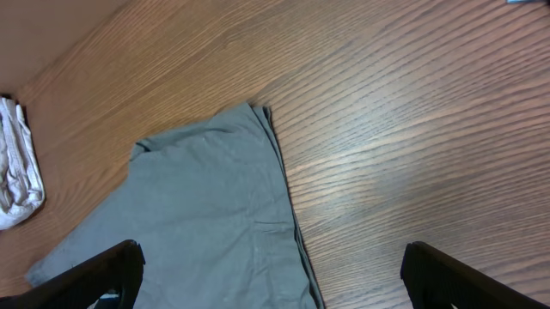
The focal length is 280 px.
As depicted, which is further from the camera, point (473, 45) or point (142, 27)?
point (142, 27)

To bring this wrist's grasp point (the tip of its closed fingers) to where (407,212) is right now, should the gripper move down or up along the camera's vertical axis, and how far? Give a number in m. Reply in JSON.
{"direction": "down", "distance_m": 0.031}

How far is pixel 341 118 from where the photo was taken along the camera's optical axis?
34.0 centimetres

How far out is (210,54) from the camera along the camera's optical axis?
415mm

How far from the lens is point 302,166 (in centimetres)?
35.8

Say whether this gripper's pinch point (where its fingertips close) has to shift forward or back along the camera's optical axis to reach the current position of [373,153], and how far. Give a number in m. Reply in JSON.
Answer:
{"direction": "forward", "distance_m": 0.230}

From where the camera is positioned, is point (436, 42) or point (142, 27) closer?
point (436, 42)

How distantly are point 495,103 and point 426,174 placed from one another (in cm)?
9.7

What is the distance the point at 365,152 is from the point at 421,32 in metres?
0.147

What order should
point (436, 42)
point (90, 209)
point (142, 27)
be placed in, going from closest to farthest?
point (436, 42) < point (142, 27) < point (90, 209)

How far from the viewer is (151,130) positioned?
45.7 centimetres

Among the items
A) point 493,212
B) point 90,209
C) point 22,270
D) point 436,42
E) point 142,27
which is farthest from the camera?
point 22,270

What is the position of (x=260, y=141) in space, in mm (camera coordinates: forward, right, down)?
(358, -15, -15)

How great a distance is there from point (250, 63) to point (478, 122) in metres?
0.281

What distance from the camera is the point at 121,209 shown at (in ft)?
1.535

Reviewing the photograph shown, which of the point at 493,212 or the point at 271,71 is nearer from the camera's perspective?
the point at 493,212

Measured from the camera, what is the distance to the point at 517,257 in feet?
0.893

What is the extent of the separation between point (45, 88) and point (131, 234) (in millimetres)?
370

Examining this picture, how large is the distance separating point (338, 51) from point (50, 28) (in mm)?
485

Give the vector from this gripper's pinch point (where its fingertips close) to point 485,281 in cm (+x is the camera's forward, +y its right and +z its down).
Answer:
(-3.0, 5.0, -0.5)

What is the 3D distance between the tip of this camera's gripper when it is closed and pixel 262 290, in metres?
0.318

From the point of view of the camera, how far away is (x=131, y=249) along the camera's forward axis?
8.8 cm

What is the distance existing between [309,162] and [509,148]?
8.09 inches

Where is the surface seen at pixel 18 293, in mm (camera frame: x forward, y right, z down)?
(589, -540, 298)

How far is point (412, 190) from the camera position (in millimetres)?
309

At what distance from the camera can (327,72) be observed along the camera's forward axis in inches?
13.67

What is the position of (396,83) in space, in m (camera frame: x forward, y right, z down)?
(0.317, 0.141, -0.079)
